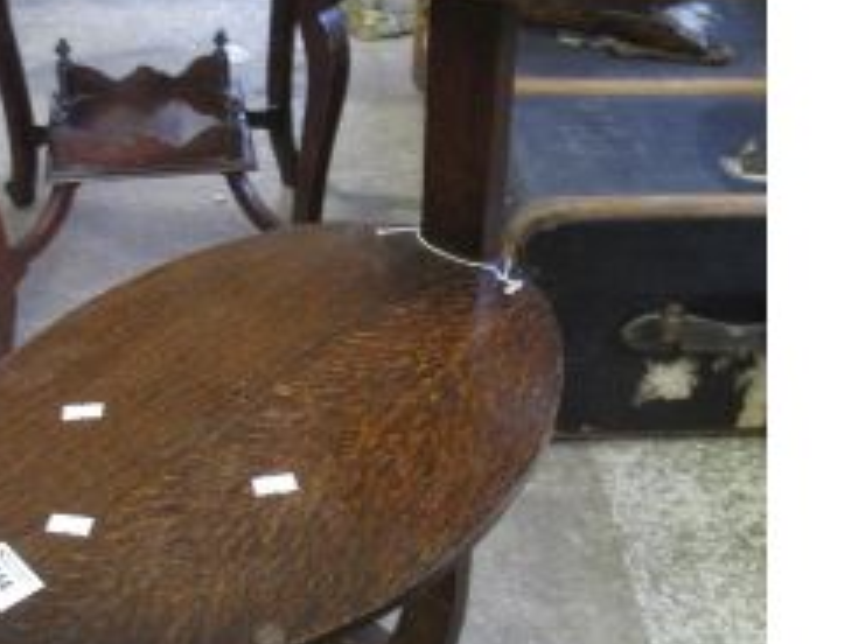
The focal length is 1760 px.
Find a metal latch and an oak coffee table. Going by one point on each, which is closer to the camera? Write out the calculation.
Metal latch: at (691, 334), depth ≈ 199.2 cm
Oak coffee table: at (253, 526), depth ≈ 131.0 cm
Depths: 131.0 < 199.2
Closer to the camera: oak coffee table
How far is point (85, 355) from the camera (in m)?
1.474
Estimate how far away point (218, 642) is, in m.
1.235
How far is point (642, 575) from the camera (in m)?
1.926
